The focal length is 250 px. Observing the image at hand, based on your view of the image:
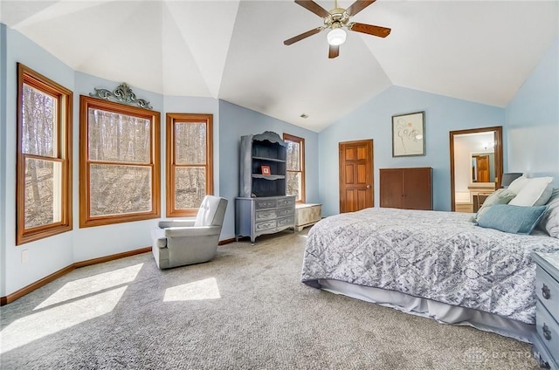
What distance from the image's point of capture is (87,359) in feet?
5.05

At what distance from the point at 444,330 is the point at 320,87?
14.4 feet

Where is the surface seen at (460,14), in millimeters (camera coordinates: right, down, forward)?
(2020, -1903, 2775)

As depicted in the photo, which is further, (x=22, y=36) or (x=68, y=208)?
(x=68, y=208)

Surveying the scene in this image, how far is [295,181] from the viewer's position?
6410 millimetres

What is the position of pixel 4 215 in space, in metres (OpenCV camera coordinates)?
(-2.56, 0.29, 2.32)

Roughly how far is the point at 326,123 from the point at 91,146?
5.17m

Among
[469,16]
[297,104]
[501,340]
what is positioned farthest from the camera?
[297,104]

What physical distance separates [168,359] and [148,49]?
371 cm

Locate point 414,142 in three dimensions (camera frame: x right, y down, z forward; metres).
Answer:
(3.04, -0.95, 5.61)

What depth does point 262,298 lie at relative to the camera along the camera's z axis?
93.0 inches

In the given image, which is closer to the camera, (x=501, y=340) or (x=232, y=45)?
(x=501, y=340)

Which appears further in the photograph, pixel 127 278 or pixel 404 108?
pixel 404 108

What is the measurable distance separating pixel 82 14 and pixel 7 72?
0.97 meters

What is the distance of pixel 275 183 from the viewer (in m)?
5.50

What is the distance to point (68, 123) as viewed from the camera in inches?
126

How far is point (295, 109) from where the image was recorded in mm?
5543

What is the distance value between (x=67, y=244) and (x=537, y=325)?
4.58 metres

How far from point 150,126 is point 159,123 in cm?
14

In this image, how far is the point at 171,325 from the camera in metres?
1.91

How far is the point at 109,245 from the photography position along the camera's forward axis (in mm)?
3592

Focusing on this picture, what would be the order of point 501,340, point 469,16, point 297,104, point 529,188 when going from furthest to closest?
1. point 297,104
2. point 469,16
3. point 529,188
4. point 501,340

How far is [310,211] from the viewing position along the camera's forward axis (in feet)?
19.5
